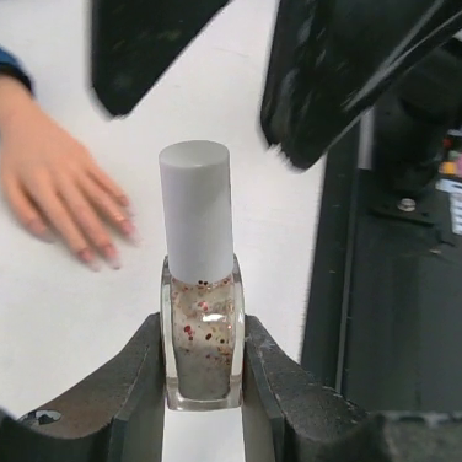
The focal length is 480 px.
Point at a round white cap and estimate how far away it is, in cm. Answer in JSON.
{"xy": [195, 165], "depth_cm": 10.0}
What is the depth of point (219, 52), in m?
0.597
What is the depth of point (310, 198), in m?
0.488
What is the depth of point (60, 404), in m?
0.081
